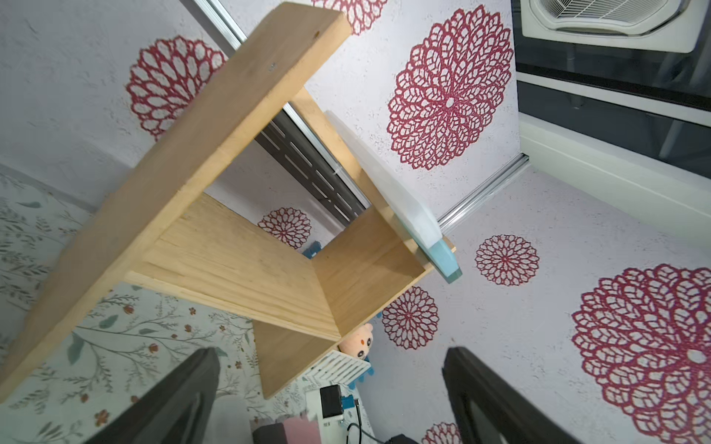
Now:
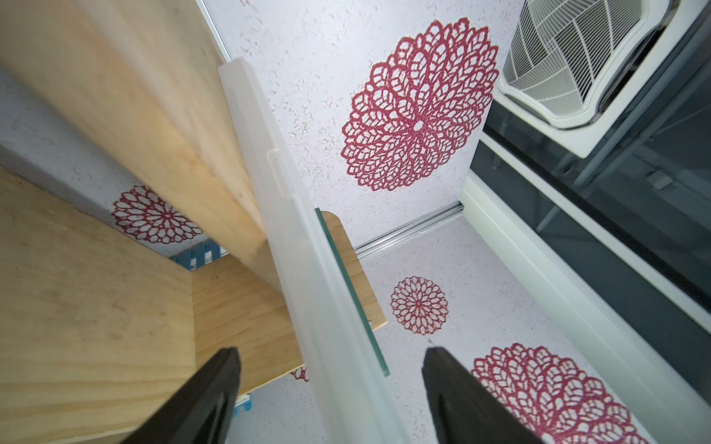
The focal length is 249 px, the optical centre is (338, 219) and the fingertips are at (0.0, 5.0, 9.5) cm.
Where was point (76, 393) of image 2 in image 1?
[284, 304]
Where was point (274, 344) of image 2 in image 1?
[379, 284]
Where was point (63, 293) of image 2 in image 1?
[264, 261]
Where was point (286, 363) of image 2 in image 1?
[390, 291]
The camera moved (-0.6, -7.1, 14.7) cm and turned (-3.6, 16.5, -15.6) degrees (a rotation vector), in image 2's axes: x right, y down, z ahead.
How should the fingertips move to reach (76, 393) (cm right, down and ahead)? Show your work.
Match in image 1: (284, 304)
Lens distortion: small
Corrected for the turn = (284, 304) rotated by (3.6, -16.5, 15.6) degrees = (182, 267)
Parallax in y = 267 - 393 = -126 px
Pixels from centre = 267 - 219 = 48 px
Depth = (focal length × move down - pixels from centre × move ahead) / parallax = (249 × (-7.1) - 48 × 14.7) / (-126) = (-1767.9 - 705.6) / (-126) = -2473.5 / (-126) = 19.6 cm
Right of the camera ≈ -20.7 cm
Down from the camera ≈ 12.9 cm
From the fingertips = (right, down, depth) - fingertips = (-20.7, 12.9, 19.6) - (0.0, 5.0, 9.5) = (-20.7, 7.9, 10.1) cm
Between the fingers? no
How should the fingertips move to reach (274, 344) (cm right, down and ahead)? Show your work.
Match in image 1: (379, 284)
Lens distortion: small
Corrected for the turn = (379, 284) rotated by (3.6, -16.5, 15.6) degrees = (291, 267)
Parallax in y = 267 - 344 = -77 px
Pixels from centre = 267 - 219 = 48 px
Depth = (focal length × move down - pixels from centre × move ahead) / parallax = (249 × (-7.1) - 48 × 14.7) / (-77) = (-1767.9 - 705.6) / (-77) = -2473.5 / (-77) = 32.1 cm
Right of the camera ≈ -8.2 cm
Down from the camera ≈ 15.1 cm
From the fingertips = (right, down, depth) - fingertips = (-8.2, 15.1, 32.1) - (0.0, 5.0, 9.5) = (-8.2, 10.1, 22.6) cm
Between the fingers? no
